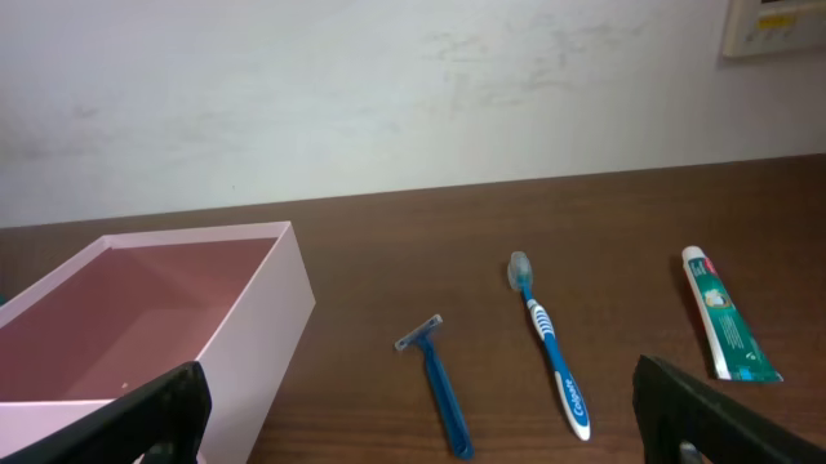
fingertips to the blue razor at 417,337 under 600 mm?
Yes

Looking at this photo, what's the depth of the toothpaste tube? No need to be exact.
275 mm

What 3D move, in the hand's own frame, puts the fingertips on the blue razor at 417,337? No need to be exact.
5 mm to the right, then 153 mm down, then 207 mm forward

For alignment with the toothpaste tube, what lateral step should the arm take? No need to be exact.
220 mm to the right

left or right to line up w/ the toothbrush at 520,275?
Right

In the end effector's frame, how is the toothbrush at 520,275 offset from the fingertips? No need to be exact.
101 mm to the right, then 126 mm down, then 262 mm forward

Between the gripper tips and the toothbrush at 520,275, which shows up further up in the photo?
The toothbrush at 520,275

